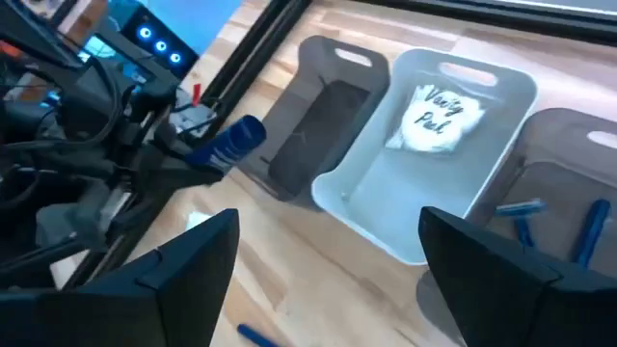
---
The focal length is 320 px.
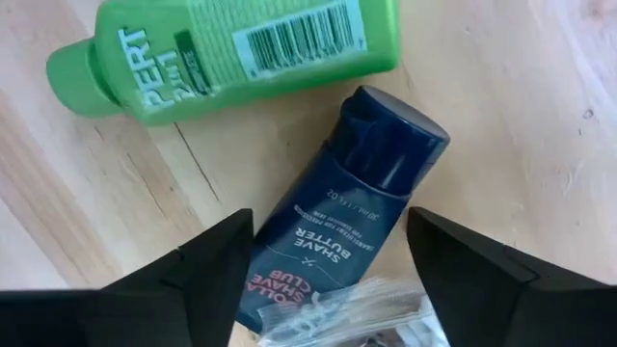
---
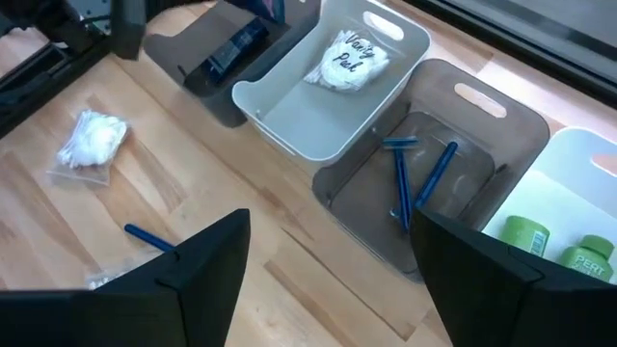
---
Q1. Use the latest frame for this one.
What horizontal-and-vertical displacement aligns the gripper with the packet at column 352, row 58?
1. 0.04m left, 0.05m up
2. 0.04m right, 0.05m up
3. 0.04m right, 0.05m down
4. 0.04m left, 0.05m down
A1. 2

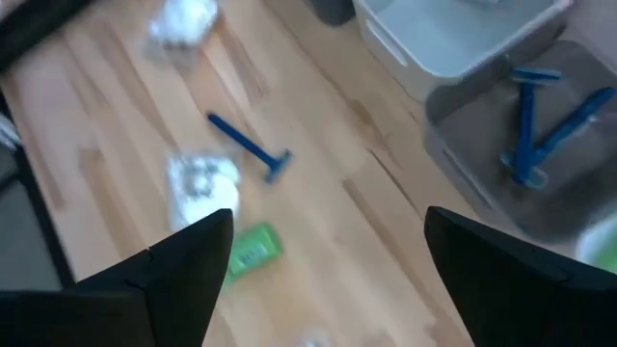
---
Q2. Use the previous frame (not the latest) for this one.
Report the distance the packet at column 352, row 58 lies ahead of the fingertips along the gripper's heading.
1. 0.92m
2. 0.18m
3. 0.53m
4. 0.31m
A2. 4

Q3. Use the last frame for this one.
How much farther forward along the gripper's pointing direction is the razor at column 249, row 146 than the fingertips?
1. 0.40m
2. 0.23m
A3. 2

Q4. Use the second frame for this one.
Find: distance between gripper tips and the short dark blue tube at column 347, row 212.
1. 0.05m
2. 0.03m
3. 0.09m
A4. 2

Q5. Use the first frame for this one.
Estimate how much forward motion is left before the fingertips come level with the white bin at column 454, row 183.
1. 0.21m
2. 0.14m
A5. 1

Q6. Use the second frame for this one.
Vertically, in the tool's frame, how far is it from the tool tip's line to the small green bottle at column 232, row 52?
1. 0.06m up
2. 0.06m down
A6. 1

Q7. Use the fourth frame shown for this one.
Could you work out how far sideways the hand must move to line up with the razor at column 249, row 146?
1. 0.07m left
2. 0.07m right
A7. 1

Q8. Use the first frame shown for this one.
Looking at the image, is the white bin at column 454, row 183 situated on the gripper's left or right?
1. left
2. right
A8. 2

